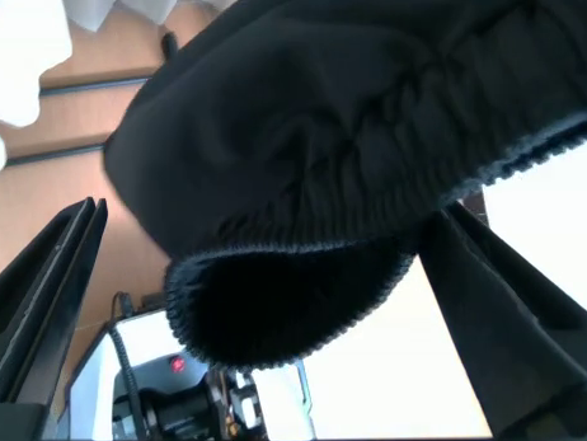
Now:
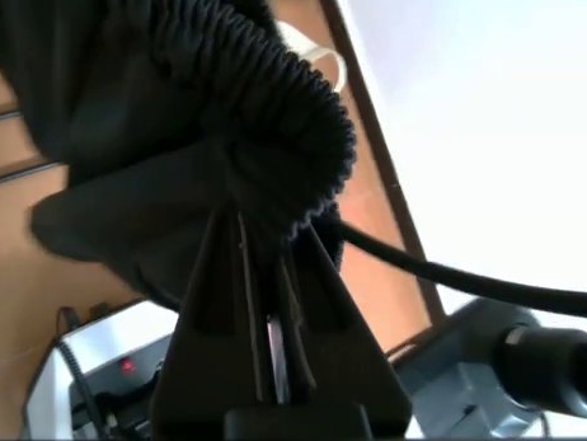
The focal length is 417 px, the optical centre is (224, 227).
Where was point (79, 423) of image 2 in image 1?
[118, 415]
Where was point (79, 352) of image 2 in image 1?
[129, 342]
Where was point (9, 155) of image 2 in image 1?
[82, 128]
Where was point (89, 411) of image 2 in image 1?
[131, 404]
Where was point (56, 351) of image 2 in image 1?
[108, 337]
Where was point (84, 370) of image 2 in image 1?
[132, 362]
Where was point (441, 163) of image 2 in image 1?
[543, 197]
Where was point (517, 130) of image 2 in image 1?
out of view
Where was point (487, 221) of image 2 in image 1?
out of view
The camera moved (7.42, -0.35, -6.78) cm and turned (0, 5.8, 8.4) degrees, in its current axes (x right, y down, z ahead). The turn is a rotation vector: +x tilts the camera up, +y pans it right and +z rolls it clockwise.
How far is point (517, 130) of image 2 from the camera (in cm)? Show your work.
Match in image 1: out of view, so can't triangulate
Depth by eye: about 114.2 cm
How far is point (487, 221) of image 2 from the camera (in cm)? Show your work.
Match in image 1: out of view, so can't triangulate
Depth by eye: about 132.0 cm
